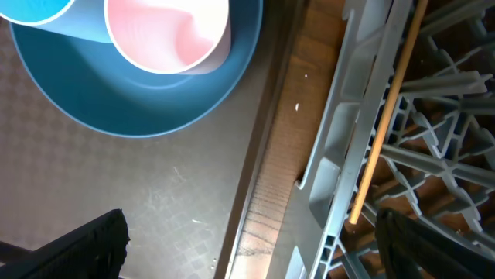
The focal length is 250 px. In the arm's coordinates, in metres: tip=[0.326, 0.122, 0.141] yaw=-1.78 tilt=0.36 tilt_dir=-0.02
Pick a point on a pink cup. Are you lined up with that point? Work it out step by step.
Pink cup: at (168, 33)
Going straight down, the gripper lands at: (257, 163)
Offset right in the picture ≈ -0.075 m
Offset up in the picture ≈ 0.115 m
Picture right, in the arm's axes = (cos(yaw), sin(yaw)) = (cos(-1.78), sin(-1.78)) = (-0.208, -0.978)
Picture up, in the arm's axes = (-sin(yaw), cos(yaw)) = (0.978, -0.208)
Move = offset right × picture right + offset up × picture up = -0.075 × (-0.208, -0.978) + 0.115 × (0.978, -0.208) = (0.128, 0.049) m
Target = tip + move = (0.326, 0.122) + (0.128, 0.049) = (0.454, 0.171) m
Length of the move = √(0.128² + 0.049²) = 0.137 m
Lined up (within 0.02 m)? 0.137 ≥ 0.02, so no
